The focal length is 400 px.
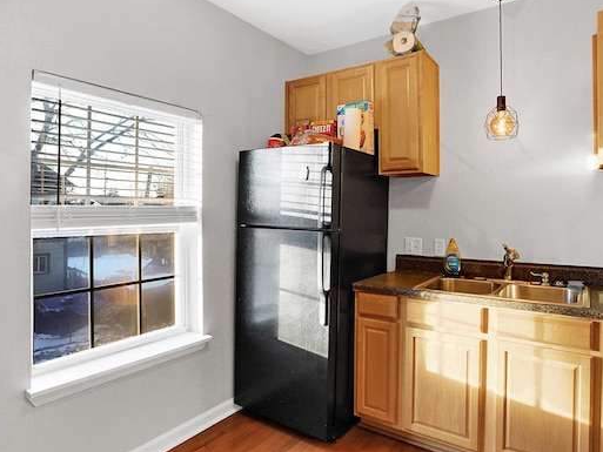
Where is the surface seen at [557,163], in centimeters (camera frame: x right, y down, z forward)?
(150, -37, 224)

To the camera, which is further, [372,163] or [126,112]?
[372,163]

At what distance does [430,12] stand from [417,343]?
6.81ft

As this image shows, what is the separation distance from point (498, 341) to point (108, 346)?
6.44ft

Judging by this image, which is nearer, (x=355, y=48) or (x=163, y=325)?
(x=163, y=325)

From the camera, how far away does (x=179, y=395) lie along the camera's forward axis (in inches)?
92.8

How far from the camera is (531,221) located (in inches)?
91.6

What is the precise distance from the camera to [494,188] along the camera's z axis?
2454 millimetres

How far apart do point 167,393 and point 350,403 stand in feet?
3.47

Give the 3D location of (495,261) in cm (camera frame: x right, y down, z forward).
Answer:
(123, 22, 245)

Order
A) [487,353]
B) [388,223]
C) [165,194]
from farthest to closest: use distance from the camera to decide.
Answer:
[388,223] > [165,194] > [487,353]

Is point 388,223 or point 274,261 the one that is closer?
point 274,261

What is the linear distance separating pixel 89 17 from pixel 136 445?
7.01ft

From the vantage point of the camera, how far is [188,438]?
2.38 metres

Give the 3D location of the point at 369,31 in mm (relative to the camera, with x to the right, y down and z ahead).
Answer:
(494, -1407, 2816)

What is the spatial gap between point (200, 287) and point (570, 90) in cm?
246

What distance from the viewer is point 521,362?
184 cm

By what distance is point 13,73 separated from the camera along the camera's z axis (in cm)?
170

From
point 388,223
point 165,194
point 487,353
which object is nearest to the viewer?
point 487,353

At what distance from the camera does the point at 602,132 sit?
185 centimetres

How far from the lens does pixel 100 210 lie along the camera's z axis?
2.01m

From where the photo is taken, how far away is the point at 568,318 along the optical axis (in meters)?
1.72

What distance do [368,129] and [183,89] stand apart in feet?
3.69
